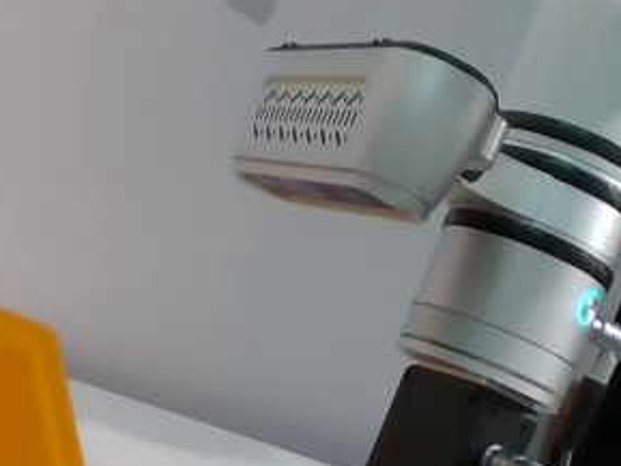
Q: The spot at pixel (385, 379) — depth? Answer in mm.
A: About 840 millimetres
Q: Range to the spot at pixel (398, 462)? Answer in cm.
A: About 38.7 centimetres
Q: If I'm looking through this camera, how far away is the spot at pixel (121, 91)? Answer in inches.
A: About 33.1 inches
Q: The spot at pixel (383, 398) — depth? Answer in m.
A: About 0.842 metres
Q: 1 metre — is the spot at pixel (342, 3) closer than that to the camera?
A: Yes
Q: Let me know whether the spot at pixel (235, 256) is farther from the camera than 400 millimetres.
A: Yes
